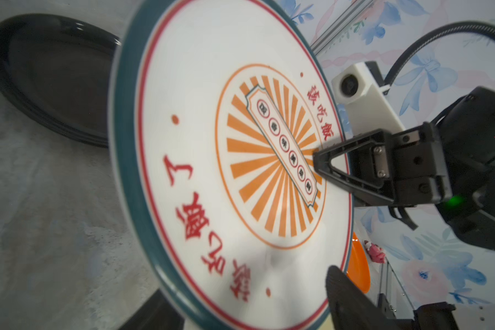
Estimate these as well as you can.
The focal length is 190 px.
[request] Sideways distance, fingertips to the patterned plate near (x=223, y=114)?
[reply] Roughly 0.016 meters left for the patterned plate near (x=223, y=114).
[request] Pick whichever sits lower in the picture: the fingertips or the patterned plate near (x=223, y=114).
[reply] The fingertips are lower in the picture.
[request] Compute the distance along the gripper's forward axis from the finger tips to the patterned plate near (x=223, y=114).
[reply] Roughly 0.019 meters.
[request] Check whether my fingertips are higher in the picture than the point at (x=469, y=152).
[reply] No.
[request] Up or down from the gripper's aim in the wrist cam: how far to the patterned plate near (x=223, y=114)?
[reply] 0.071 meters up relative to the gripper axis.
